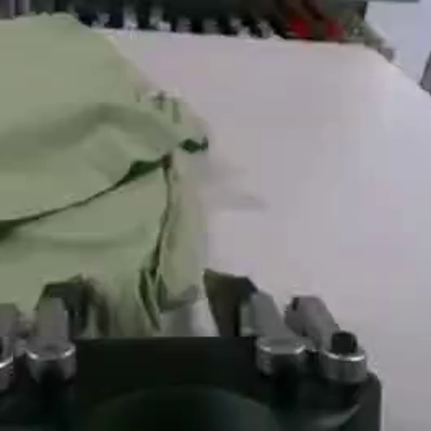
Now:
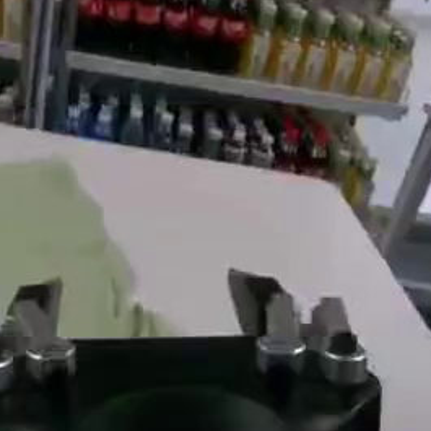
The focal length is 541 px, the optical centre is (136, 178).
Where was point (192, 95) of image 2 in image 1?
[188, 4]
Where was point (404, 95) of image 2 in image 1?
out of view
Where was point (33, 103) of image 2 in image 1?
hidden
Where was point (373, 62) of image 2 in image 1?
out of view
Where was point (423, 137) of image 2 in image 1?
out of view
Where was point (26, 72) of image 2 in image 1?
out of view
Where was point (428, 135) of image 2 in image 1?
out of view
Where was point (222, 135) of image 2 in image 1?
hidden
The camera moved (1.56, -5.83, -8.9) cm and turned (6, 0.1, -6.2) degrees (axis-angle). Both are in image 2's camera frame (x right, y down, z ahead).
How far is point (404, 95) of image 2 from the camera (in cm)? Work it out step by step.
Same point in image 1: out of view, so can't triangulate
Depth ≈ 138.8 cm
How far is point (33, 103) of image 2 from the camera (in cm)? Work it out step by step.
Same point in image 1: hidden, so can't triangulate
Depth ≈ 132.6 cm
